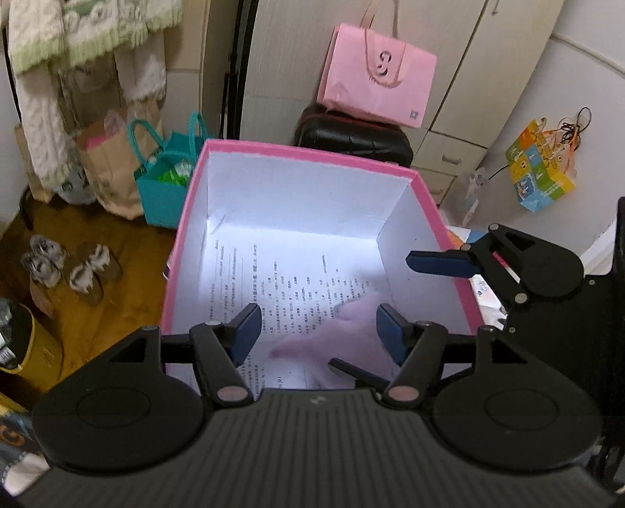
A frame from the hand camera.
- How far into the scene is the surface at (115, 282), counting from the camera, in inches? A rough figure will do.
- about 34 inches
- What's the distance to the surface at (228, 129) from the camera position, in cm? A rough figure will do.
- about 98 centimetres
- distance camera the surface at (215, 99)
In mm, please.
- about 1036 millimetres
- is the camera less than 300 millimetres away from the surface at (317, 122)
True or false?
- false
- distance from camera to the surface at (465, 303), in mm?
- about 198 millimetres
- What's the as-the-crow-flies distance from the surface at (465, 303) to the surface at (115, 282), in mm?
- about 1074 millimetres
